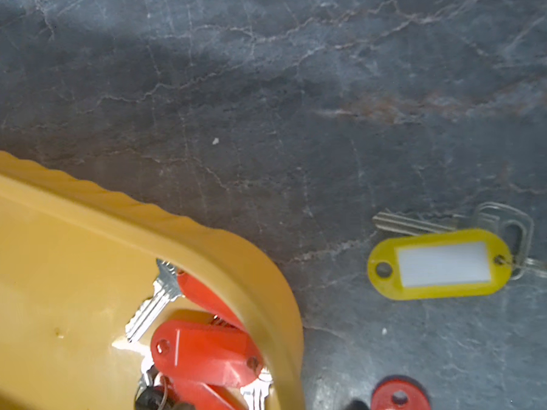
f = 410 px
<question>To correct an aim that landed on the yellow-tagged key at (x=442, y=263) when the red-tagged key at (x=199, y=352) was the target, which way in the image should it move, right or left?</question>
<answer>Left.</answer>
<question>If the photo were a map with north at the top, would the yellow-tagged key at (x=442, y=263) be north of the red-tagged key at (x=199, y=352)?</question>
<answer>Yes.</answer>
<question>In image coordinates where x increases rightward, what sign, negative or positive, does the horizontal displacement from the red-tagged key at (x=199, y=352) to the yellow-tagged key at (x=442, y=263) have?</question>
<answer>Positive.</answer>
